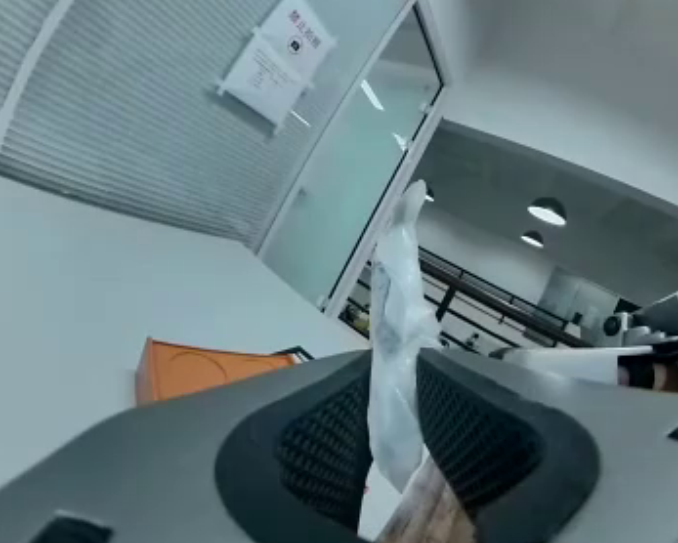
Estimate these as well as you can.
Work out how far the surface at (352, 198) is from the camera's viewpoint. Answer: 194 centimetres
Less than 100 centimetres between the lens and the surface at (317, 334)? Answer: Yes
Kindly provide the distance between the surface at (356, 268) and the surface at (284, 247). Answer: 74 centimetres
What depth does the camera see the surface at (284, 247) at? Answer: 170 centimetres
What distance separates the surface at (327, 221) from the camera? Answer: 189 centimetres
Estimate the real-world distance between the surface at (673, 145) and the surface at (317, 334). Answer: 261 centimetres
